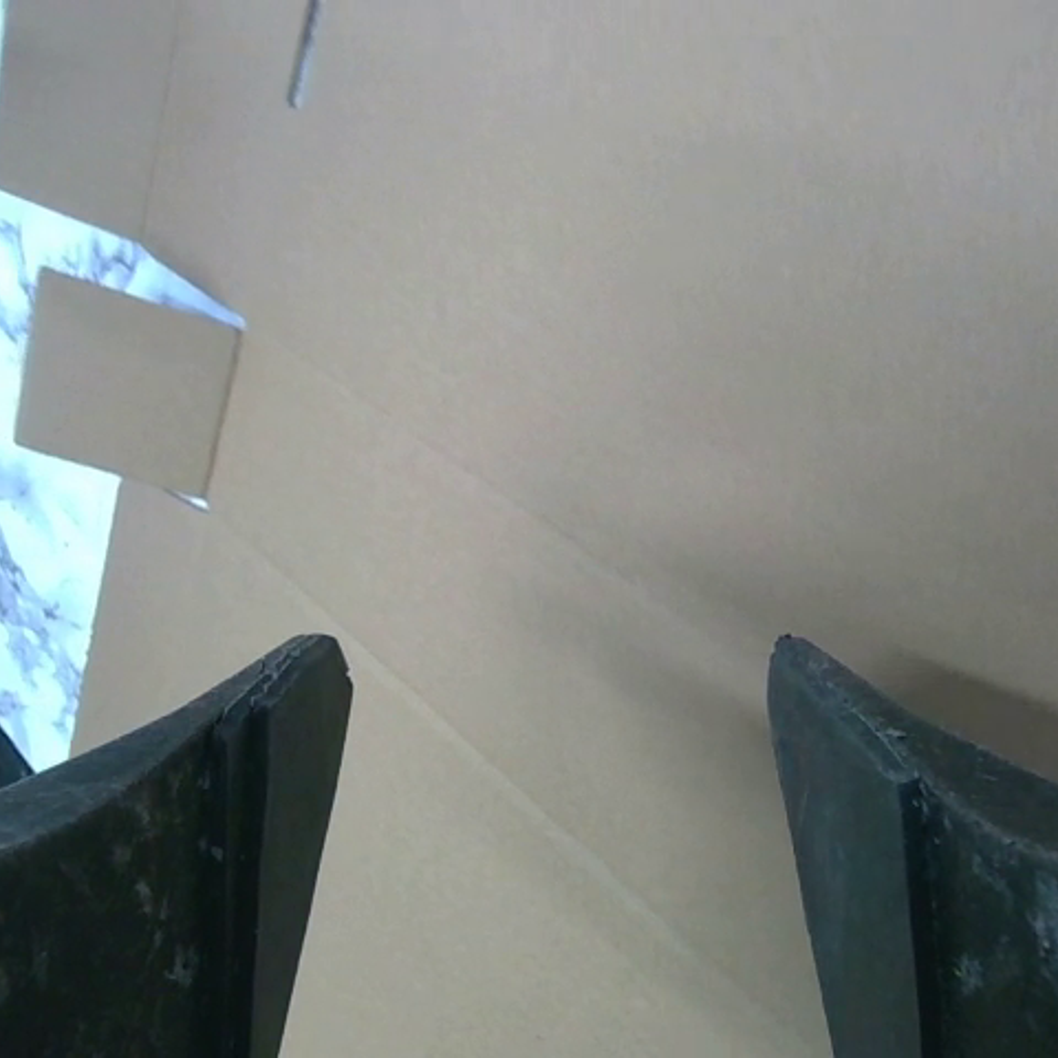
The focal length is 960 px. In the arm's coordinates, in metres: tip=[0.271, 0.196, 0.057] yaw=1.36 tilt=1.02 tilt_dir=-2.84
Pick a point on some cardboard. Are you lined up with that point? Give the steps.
Cardboard: pixel (929, 336)
Going straight down, the gripper lands at: (714, 624)
Gap right in the image ≈ 0.042 m
Gap up in the image ≈ 0.050 m
Image right, in the arm's axes = (cos(yaw), sin(yaw)) = (cos(1.36), sin(1.36)) = (0.209, 0.978)
Image up, in the arm's axes = (-sin(yaw), cos(yaw)) = (-0.978, 0.209)
Move = gap right × image right + gap up × image up = 0.042 × (0.209, 0.978) + 0.050 × (-0.978, 0.209) = (-0.040, 0.052) m
New position = tip + move = (0.271, 0.196) + (-0.040, 0.052) = (0.231, 0.248) m
Length of the move = √((-0.040)² + 0.052²) = 0.066 m
Lined up (within 0.02 m)? 0.066 ≥ 0.02, so no
